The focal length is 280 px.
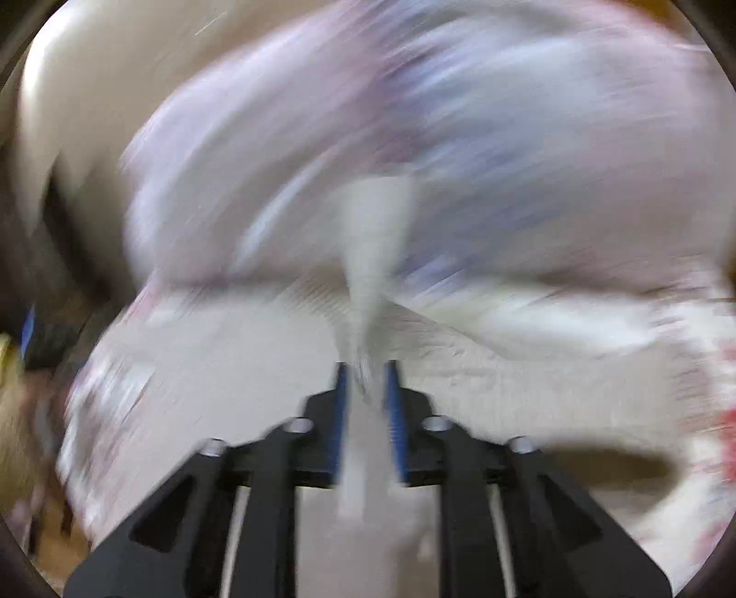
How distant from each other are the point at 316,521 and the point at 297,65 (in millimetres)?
398

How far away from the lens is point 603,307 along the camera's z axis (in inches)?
8.69

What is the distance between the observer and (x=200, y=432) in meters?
0.198

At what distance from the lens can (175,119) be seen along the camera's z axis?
0.249 m

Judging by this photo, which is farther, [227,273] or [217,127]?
[227,273]

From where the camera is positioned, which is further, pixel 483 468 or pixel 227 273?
pixel 227 273

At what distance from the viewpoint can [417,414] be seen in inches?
3.37

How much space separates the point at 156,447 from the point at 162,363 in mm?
119

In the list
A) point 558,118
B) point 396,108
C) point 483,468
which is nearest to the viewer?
point 483,468

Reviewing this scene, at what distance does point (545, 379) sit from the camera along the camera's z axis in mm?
185

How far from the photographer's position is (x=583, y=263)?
231mm

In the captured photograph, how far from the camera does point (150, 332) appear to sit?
345 mm

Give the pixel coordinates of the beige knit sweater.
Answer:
(373, 239)

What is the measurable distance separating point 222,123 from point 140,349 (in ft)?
1.068

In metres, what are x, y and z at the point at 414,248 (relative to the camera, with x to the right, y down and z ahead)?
(0.048, -0.055, 0.290)

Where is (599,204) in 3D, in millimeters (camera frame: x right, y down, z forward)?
(219, -91, 189)

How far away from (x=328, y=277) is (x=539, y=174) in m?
0.244

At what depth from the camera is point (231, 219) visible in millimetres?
290
